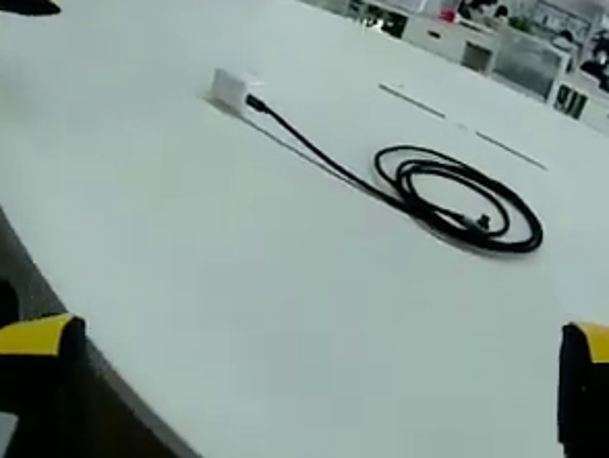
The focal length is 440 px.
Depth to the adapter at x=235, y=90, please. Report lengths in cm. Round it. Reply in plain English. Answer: The distance from the camera to the adapter at x=235, y=90 is 43 cm.
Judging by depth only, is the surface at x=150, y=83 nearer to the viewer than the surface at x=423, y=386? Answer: No
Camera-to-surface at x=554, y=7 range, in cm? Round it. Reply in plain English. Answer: The distance from the camera to the surface at x=554, y=7 is 458 cm.
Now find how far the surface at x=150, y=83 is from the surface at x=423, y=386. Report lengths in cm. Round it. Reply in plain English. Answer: A straight line from the surface at x=423, y=386 to the surface at x=150, y=83 would be 40 cm long.
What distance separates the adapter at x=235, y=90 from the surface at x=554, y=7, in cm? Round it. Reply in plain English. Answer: The real-world distance between the adapter at x=235, y=90 and the surface at x=554, y=7 is approximately 599 cm.
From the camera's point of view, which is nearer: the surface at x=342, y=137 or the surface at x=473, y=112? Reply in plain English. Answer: The surface at x=342, y=137 and the surface at x=473, y=112 differ in depth, and the closer of them is the surface at x=342, y=137.
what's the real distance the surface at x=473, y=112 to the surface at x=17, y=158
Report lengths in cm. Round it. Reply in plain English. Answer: The segment joining the surface at x=473, y=112 and the surface at x=17, y=158 has a length of 69 cm.
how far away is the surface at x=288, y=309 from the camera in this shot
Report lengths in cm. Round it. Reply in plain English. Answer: The surface at x=288, y=309 lies at roughly 24 cm from the camera.
